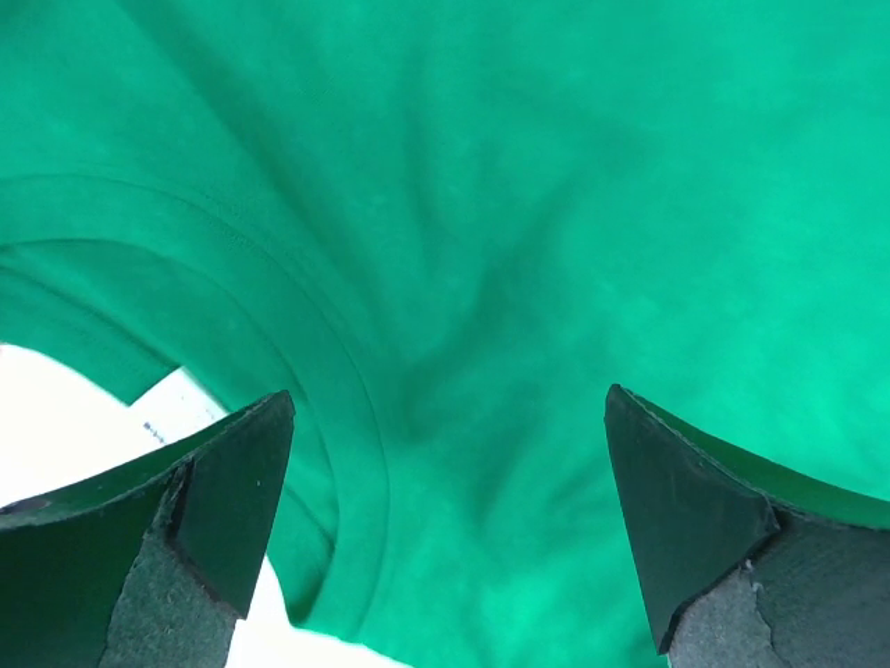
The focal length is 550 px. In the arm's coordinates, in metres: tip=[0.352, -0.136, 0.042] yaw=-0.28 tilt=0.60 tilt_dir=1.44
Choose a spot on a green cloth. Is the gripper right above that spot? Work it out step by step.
Green cloth: at (440, 219)
Where the gripper would land: (455, 372)
Error right in the image ≈ -0.003 m
Error up in the image ≈ 0.048 m
Image right, in the arm's axes = (cos(yaw), sin(yaw)) = (cos(-0.28), sin(-0.28)) = (0.961, -0.276)
Image up, in the arm's axes = (-sin(yaw), cos(yaw)) = (0.276, 0.961)
Move = error right × image right + error up × image up = -0.003 × (0.961, -0.276) + 0.048 × (0.276, 0.961) = (0.010, 0.047) m
Target = tip + move = (0.352, -0.136) + (0.010, 0.047) = (0.362, -0.089) m
Distance to move = √(0.010² + 0.047²) = 0.048 m
Lined up (within 0.02 m)? 0.048 ≥ 0.02, so no
